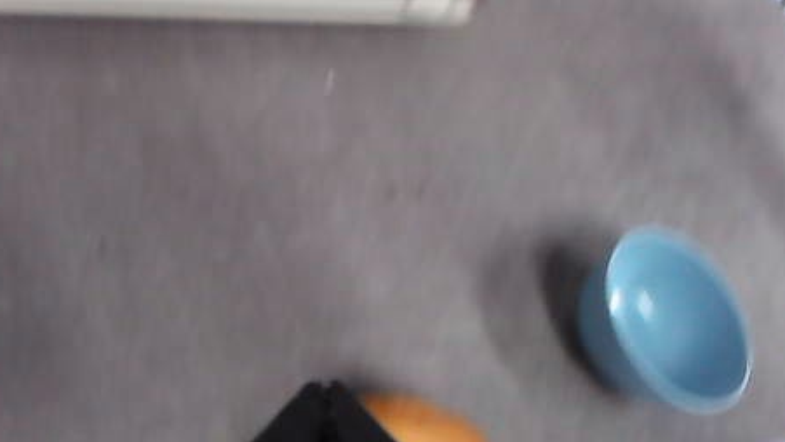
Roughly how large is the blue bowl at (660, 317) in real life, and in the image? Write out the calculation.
Physical span ≈ 12.1 cm
Edges: (584, 290), (749, 346)
Apparent span = sqrt((749 - 584)^2 + (346 - 290)^2) = 174 px
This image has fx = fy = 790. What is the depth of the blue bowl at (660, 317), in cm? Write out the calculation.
Depth = focal length * physical span / apparent span = 790 * 12.1 / 174 = 54.9 cm
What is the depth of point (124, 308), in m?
0.40
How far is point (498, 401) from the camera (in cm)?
48.5
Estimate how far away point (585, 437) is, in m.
0.51
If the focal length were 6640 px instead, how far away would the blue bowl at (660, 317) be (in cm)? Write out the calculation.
Depth = focal length * physical span / apparent span = 6640 * 12.1 / 174 = 461.7 cm
